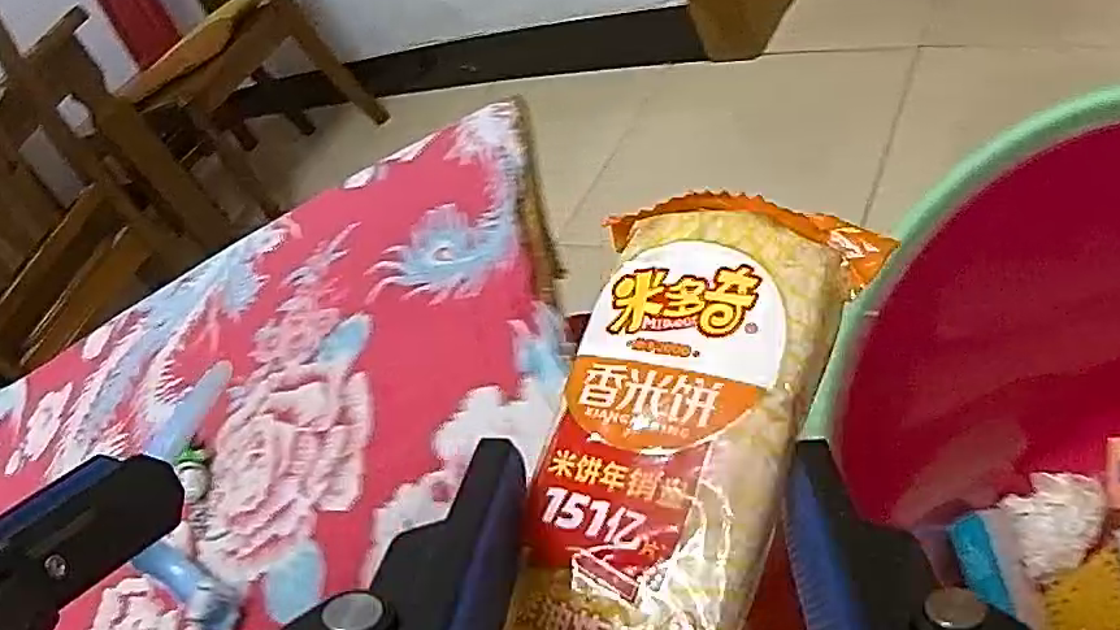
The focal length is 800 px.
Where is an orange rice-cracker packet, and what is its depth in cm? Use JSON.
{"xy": [651, 507], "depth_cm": 10.9}
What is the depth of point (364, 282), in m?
0.398
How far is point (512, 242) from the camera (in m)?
0.365
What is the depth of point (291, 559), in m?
0.280
